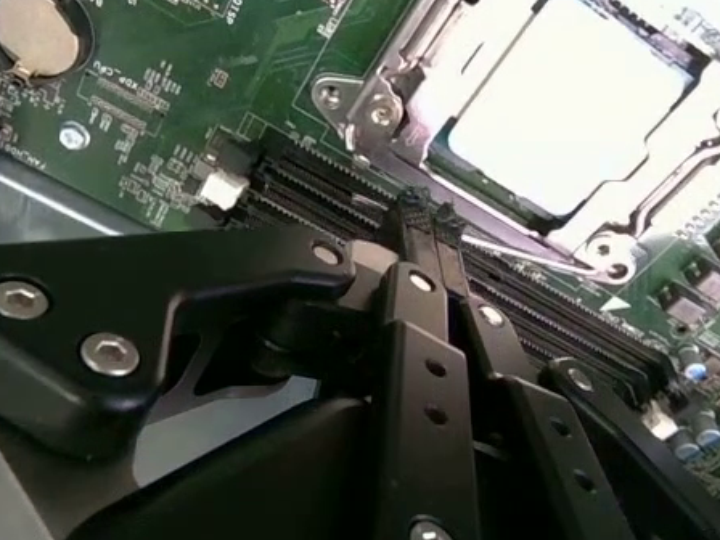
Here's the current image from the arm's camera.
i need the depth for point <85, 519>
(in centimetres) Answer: Point <85, 519> sits about 6.1 cm away.
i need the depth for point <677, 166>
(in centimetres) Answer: Point <677, 166> sits about 15.5 cm away.
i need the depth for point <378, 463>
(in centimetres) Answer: Point <378, 463> sits about 7.0 cm away.
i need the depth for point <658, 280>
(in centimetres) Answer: Point <658, 280> sits about 18.1 cm away.
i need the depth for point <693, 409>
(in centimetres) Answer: Point <693, 409> sits about 18.4 cm away.
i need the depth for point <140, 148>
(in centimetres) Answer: Point <140, 148> sits about 17.0 cm away.
